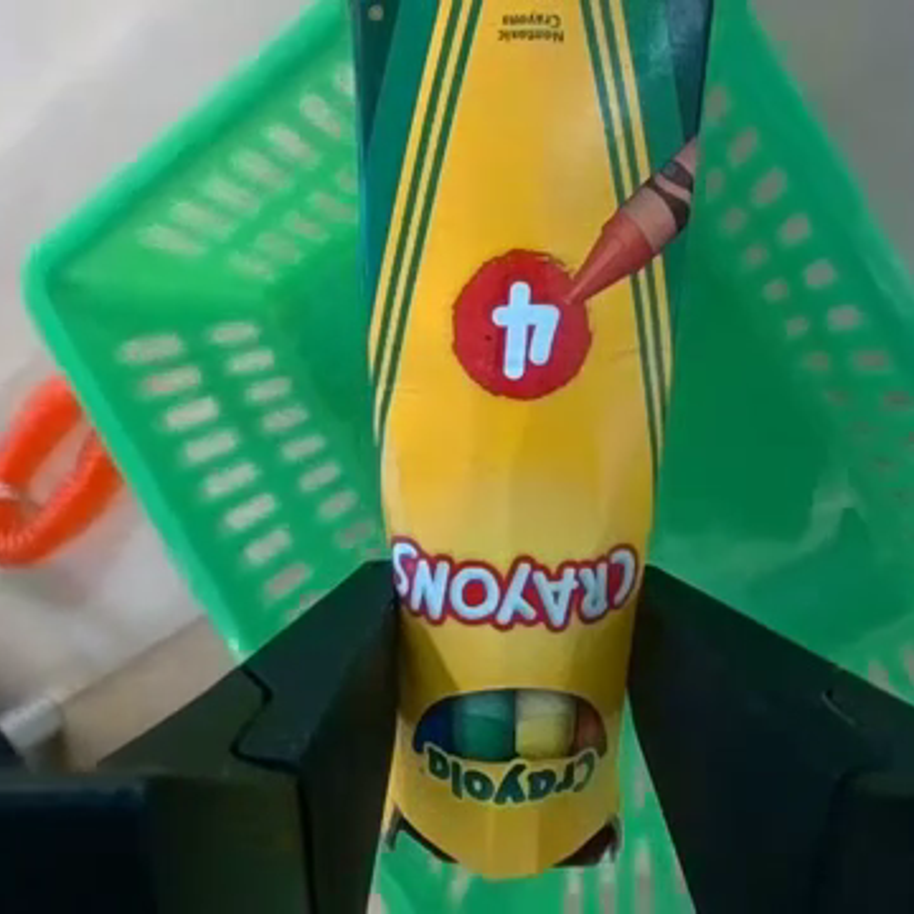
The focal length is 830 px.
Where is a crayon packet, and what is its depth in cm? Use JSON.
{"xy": [531, 97], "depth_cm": 7.6}
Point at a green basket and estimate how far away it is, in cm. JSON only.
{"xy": [854, 503], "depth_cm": 15.6}
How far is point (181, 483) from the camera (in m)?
0.14
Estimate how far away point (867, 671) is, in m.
0.16
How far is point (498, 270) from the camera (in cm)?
7.9
